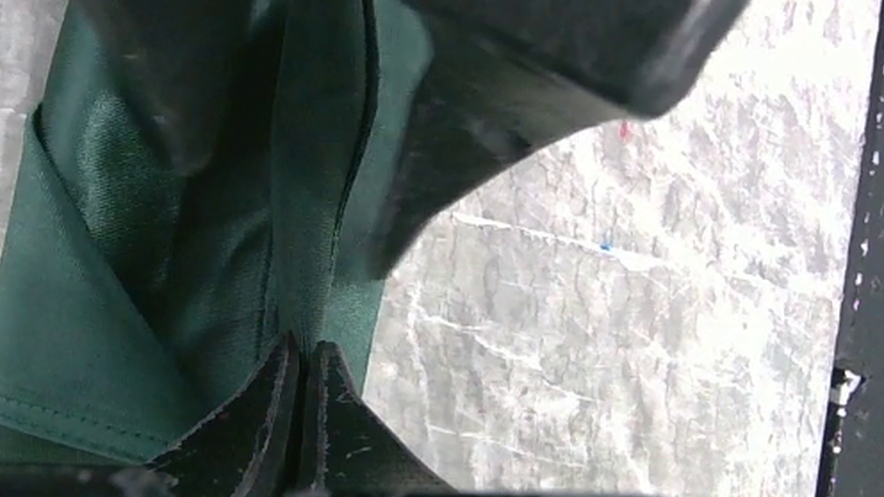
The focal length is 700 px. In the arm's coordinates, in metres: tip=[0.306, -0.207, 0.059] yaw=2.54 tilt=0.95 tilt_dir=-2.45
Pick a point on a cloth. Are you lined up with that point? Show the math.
Cloth: pixel (150, 282)
Going straight down, the gripper lands at: (257, 342)
Error right in the image ≈ -0.030 m
Error up in the image ≈ 0.016 m
Image right, in the arm's axes = (cos(yaw), sin(yaw)) = (cos(2.54), sin(2.54)) = (-0.824, 0.566)
Image up, in the arm's axes = (-sin(yaw), cos(yaw)) = (-0.566, -0.824)
Move = error right * image right + error up * image up = -0.030 * (-0.824, 0.566) + 0.016 * (-0.566, -0.824) = (0.016, -0.030) m
New position = tip + move = (0.306, -0.207) + (0.016, -0.030) = (0.322, -0.237) m
Length of the move = sqrt(0.016^2 + (-0.030)^2) = 0.034 m
Lined up (within 0.02 m)? 0.034 >= 0.02, so no
